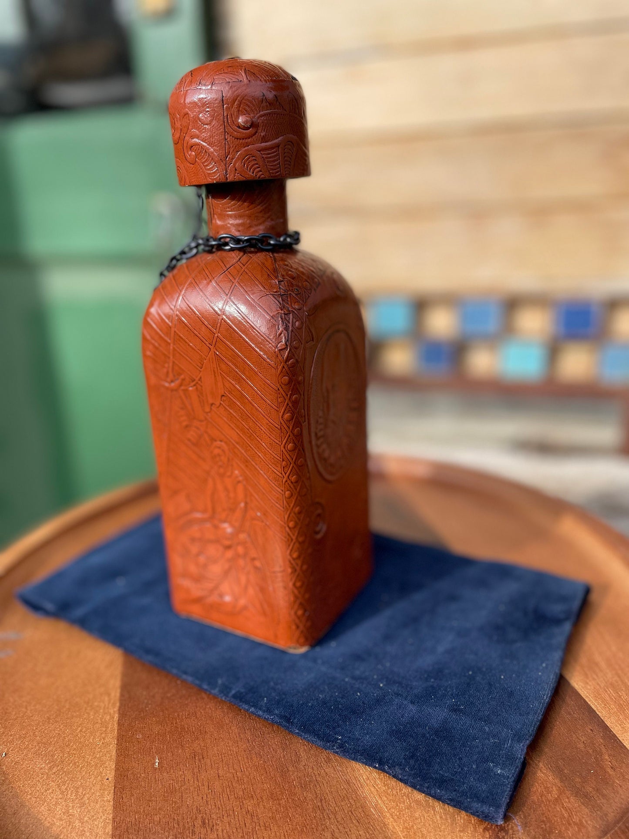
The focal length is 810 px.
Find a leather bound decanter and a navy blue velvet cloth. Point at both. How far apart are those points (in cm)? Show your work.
Leather bound decanter: pixel (256, 382), depth ≈ 35.4 cm
Navy blue velvet cloth: pixel (371, 669), depth ≈ 36.7 cm
Gap in the image plane ≈ 14.0 cm
Depth gap = 36.7 − 35.4 = 1.3 cm
Straight-line distance = √(gap in the image plane² + depth gap²) = √(14.0² + 1.3²) = 14.1 cm
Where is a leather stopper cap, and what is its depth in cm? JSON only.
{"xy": [239, 123], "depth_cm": 34.3}
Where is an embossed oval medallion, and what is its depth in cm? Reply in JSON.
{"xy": [334, 402], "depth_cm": 38.7}
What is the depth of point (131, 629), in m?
0.40
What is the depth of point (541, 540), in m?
0.48
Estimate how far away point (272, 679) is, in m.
0.36
